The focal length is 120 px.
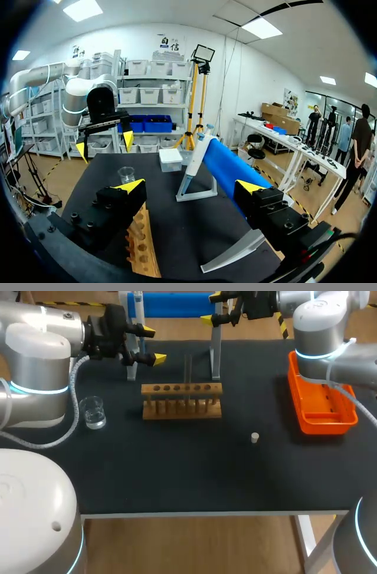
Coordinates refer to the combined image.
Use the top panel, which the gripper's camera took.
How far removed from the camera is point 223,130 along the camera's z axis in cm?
281.7

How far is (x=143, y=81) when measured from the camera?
6.139ft

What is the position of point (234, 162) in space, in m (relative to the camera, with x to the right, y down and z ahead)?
(0.081, 0.047, 0.217)

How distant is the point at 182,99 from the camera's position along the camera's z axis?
7.275ft

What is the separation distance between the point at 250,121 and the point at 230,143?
802 mm

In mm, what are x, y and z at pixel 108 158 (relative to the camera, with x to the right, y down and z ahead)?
(-497, 126, 619)

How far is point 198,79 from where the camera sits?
7.237ft

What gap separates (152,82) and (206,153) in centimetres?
200.8

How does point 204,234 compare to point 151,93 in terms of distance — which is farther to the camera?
point 151,93

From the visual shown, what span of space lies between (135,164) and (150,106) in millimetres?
1237

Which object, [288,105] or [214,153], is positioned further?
[288,105]

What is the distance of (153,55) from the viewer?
1.837m

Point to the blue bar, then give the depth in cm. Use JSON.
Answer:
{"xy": [231, 169], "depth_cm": 21.9}

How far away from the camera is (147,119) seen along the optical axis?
2023mm

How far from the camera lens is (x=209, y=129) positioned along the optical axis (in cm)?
30.1

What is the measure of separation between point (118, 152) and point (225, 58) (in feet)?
9.099

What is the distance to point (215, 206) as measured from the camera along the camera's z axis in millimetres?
404

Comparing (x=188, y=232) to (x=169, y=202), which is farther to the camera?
(x=169, y=202)
